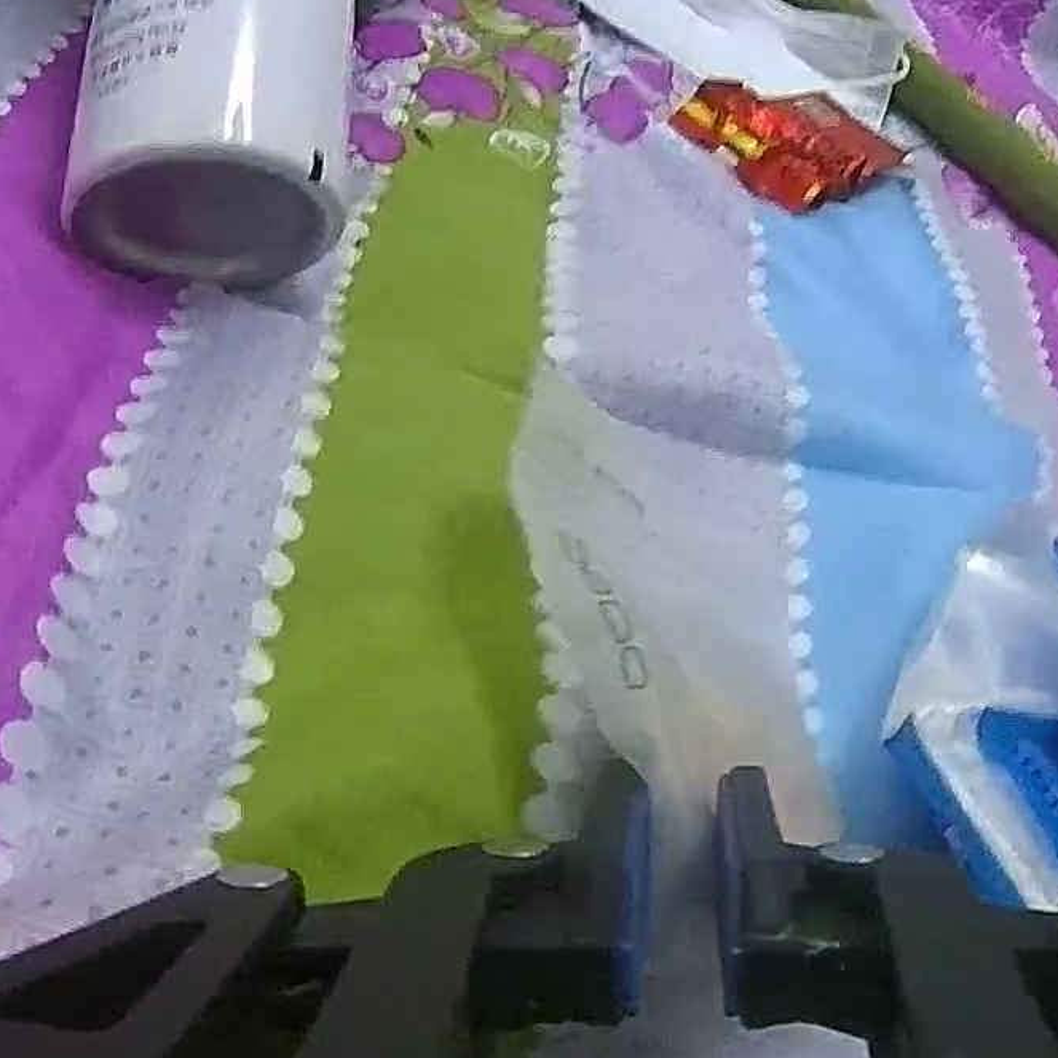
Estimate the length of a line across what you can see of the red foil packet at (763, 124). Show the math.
Real span ≈ 5.8 cm
Edges: (704, 83), (855, 190)
Span in pixels = √((855 − 704)² + (190 − 83)²) = 185 px
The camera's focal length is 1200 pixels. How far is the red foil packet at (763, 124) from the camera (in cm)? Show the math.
Depth = focal length × real span ÷ span in pixels = 1200 × 5.8 ÷ 185 = 37.6 cm
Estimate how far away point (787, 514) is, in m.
0.251
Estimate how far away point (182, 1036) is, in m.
0.067
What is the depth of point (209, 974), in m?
0.076
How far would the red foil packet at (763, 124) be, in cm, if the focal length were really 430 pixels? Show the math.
Depth = focal length × real span ÷ span in pixels = 430 × 5.8 ÷ 185 = 13.5 cm
